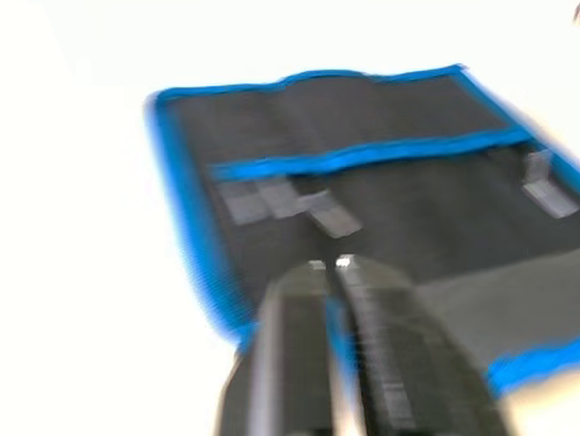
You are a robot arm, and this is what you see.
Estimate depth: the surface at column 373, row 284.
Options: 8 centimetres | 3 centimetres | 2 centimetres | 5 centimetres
8 centimetres
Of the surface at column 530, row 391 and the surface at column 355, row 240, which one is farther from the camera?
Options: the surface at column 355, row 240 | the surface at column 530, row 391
the surface at column 355, row 240
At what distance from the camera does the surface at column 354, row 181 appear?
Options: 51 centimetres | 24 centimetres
24 centimetres
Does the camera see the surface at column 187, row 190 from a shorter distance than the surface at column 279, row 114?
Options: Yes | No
Yes
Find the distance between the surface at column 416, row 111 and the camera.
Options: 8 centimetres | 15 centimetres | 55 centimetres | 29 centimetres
29 centimetres
